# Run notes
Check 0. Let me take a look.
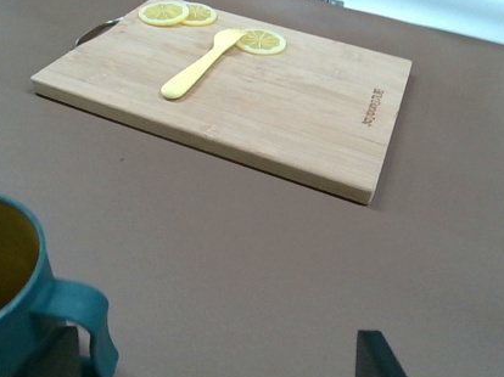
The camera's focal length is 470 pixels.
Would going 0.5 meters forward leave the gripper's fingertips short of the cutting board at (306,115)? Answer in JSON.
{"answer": false}
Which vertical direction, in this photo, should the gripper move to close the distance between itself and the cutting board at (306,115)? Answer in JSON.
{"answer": "up"}
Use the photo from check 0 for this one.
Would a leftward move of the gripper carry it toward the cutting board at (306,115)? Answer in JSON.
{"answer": false}
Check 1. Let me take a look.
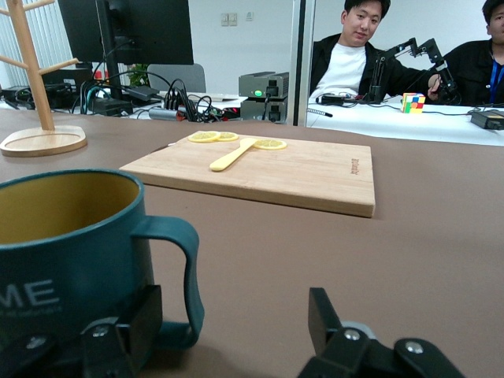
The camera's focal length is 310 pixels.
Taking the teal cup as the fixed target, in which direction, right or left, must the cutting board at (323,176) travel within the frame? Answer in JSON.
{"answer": "left"}
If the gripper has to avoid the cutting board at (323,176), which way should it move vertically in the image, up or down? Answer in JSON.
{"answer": "down"}
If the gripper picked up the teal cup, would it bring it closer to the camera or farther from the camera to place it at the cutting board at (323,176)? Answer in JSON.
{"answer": "farther"}
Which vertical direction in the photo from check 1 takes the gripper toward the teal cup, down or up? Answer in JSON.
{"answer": "up"}
